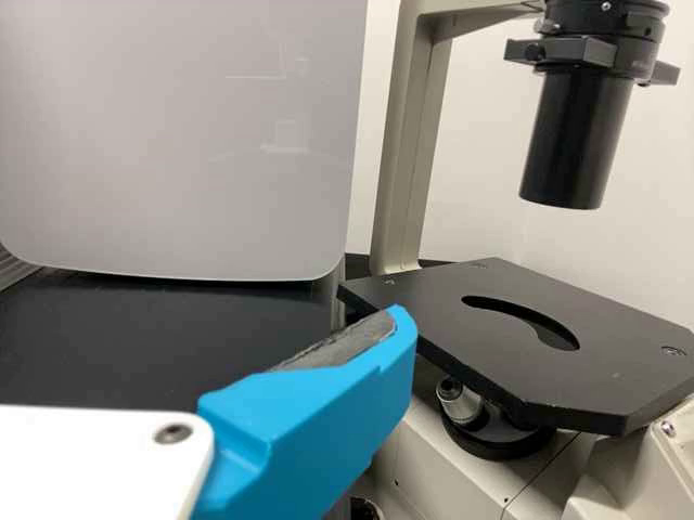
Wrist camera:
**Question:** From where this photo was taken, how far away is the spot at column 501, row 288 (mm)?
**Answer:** It's roughly 338 millimetres from the lens.

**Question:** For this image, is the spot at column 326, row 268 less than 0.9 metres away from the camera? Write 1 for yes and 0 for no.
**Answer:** 1

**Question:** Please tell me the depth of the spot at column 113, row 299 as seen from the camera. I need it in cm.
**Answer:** I'd estimate 36.0 centimetres.

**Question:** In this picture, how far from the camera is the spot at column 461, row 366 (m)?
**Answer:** 0.228 metres.

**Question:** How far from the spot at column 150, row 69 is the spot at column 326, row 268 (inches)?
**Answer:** 7.2 inches

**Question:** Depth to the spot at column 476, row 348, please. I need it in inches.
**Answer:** That's 9.6 inches.

